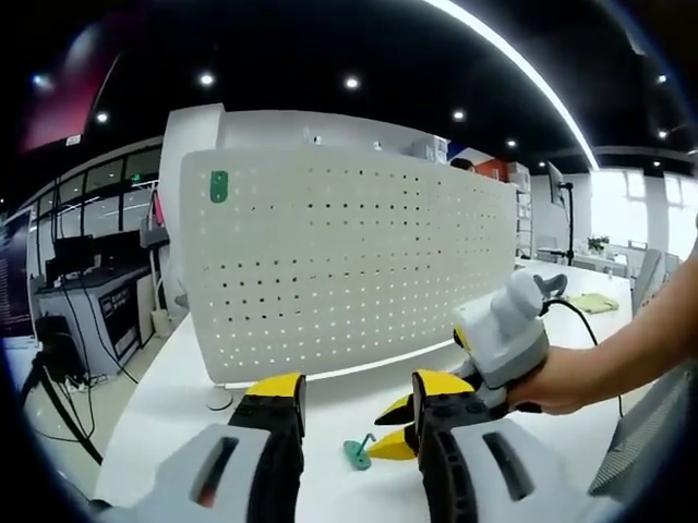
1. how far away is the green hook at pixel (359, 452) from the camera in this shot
That's 19.6 cm.
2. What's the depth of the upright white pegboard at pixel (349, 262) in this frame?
34.5 cm or so.
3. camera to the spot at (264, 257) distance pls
It's about 30.0 cm away.
